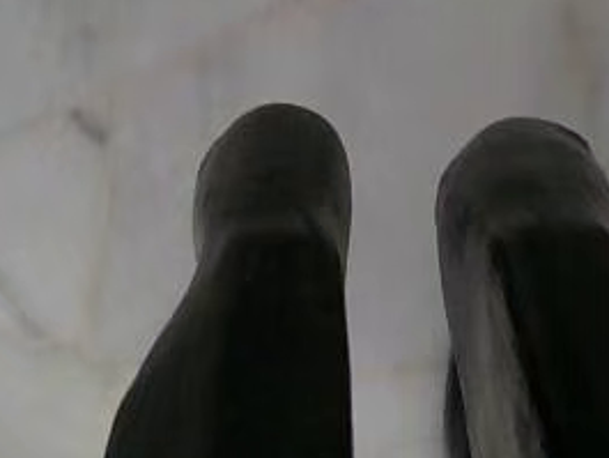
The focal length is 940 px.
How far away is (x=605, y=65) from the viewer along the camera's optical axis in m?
0.627

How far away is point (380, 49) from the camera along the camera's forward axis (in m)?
0.640

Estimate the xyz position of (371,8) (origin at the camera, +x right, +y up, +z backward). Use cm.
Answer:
(4.6, 15.3, -63.8)

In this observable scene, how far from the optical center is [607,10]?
62.3cm

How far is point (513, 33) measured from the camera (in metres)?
0.630

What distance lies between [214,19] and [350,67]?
3.99 inches

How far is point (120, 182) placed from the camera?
670mm

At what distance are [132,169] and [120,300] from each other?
3.67 inches

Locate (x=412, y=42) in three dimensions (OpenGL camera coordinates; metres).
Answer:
(0.074, 0.128, -0.637)

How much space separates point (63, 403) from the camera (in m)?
0.688

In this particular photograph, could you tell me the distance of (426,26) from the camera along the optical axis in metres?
0.635

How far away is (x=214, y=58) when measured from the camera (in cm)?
65.3

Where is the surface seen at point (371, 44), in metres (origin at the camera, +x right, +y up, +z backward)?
(0.046, 0.127, -0.640)

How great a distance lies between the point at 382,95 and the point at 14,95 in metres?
0.263

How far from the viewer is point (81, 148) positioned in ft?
2.199
